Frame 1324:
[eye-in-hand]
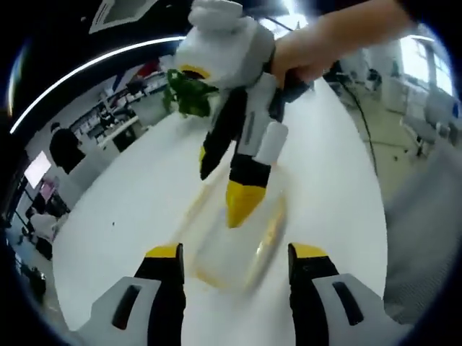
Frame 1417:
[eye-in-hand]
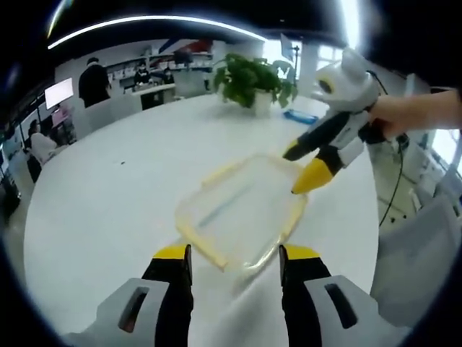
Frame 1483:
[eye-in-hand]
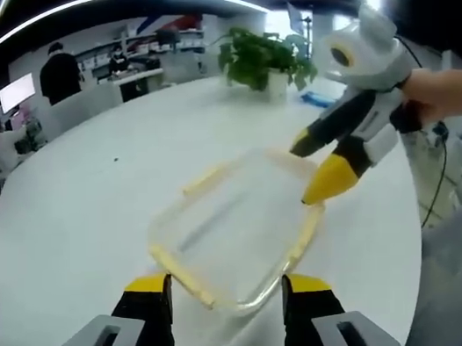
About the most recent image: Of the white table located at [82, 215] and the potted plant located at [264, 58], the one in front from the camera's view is the white table.
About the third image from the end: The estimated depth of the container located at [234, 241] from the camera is 8.5 inches.
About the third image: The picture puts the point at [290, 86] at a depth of 35.8 inches.
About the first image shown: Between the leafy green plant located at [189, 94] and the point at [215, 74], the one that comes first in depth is the point at [215, 74].
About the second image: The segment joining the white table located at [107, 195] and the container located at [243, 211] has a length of 11.2 inches.
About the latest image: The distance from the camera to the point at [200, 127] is 17.9 inches.
